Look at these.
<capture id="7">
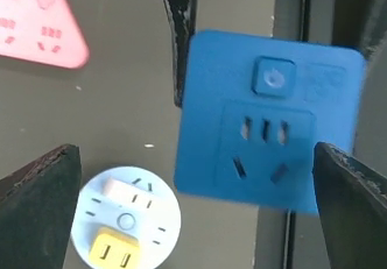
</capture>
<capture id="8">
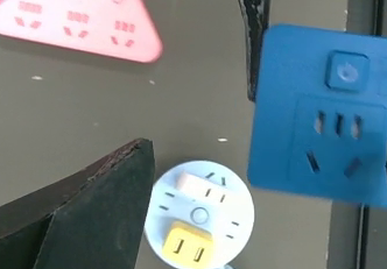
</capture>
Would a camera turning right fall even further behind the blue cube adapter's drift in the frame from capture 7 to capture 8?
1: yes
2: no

2

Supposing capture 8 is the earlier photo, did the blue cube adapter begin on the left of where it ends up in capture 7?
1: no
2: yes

1

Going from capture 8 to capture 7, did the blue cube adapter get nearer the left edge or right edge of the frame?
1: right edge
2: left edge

2

